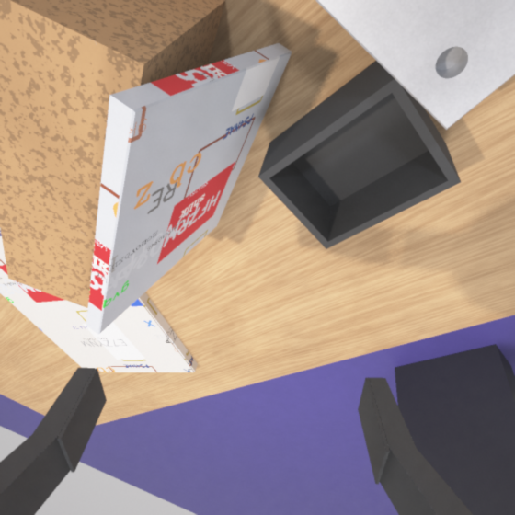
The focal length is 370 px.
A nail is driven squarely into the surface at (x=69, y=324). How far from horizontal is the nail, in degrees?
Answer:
~90°
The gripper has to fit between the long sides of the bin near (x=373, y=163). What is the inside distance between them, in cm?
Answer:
~5 cm
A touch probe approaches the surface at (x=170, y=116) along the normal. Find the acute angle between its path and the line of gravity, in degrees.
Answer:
~73°
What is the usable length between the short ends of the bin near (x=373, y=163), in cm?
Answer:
~6 cm
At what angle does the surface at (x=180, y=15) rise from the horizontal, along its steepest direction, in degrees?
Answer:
~90°
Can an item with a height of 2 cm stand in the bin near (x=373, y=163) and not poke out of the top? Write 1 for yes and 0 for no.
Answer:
1
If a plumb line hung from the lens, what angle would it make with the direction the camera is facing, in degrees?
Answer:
~45°
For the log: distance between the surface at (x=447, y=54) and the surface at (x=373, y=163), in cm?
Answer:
~9 cm
